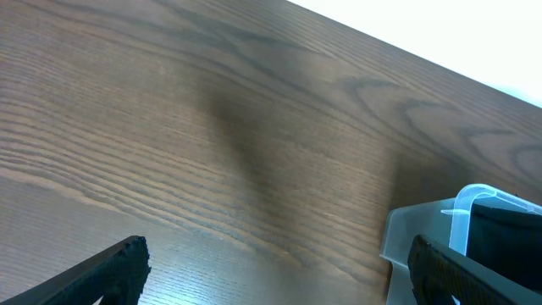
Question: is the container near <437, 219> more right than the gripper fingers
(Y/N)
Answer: Y

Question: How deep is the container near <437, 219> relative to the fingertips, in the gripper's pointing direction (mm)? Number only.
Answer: 138

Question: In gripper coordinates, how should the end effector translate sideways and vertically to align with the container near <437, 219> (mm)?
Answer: 159 right and 101 down

